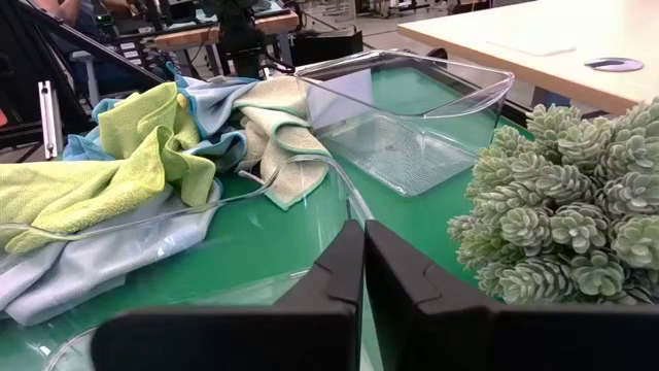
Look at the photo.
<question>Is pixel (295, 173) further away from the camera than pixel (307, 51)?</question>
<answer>No</answer>
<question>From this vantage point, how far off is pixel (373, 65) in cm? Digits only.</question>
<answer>76.0</answer>
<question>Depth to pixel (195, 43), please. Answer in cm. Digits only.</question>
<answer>201.8</answer>
